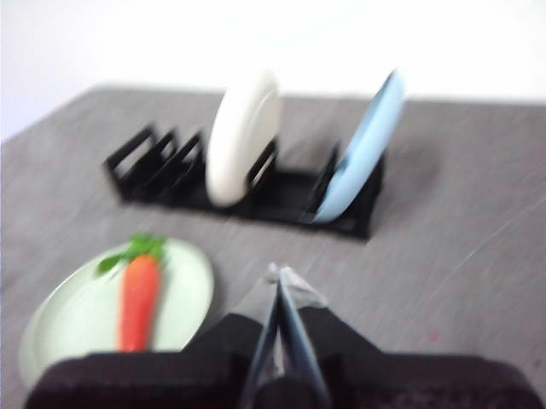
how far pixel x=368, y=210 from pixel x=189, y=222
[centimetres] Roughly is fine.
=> Approximately 26 centimetres.
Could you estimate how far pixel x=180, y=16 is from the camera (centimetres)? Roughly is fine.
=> Approximately 83 centimetres.
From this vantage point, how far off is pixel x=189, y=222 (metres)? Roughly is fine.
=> Approximately 0.56 metres.
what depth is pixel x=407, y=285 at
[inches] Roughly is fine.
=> Approximately 17 inches.
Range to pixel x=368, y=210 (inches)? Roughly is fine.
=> Approximately 18 inches.
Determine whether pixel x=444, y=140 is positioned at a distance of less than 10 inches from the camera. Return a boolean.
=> False
